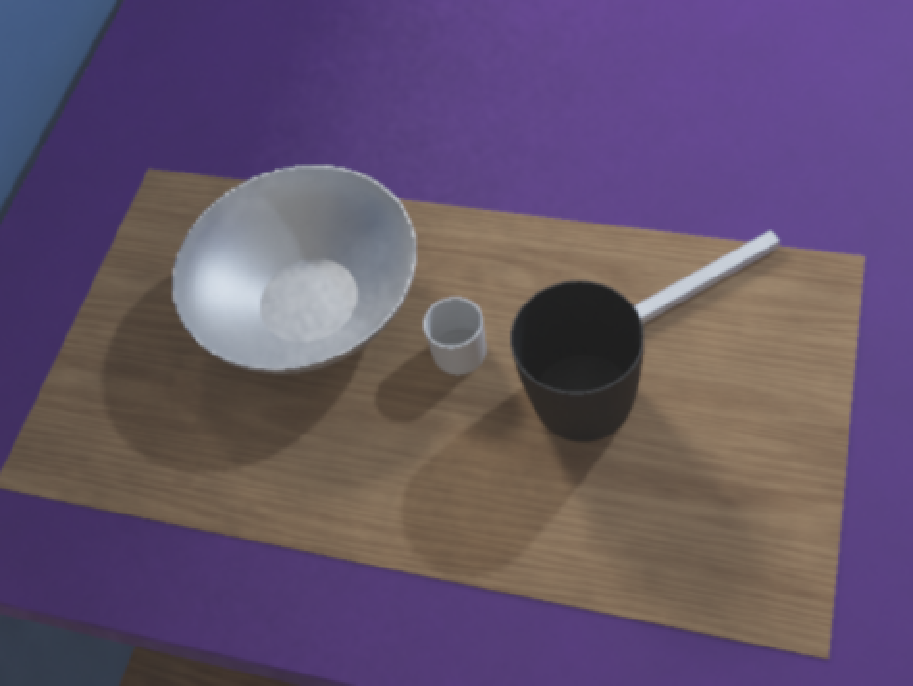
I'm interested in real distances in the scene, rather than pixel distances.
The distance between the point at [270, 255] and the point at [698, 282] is 0.376 meters.
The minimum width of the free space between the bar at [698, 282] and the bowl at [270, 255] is 0.175 meters.
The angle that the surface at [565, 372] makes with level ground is 1°.
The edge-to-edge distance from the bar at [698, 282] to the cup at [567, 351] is 0.033 meters.
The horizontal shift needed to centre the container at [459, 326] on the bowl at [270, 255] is 0.147 meters.
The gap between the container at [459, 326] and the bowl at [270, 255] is 0.021 meters.
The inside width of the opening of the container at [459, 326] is 0.046 meters.
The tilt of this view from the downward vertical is 33°.
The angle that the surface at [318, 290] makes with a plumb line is 90°.
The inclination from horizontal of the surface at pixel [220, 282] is 37°.
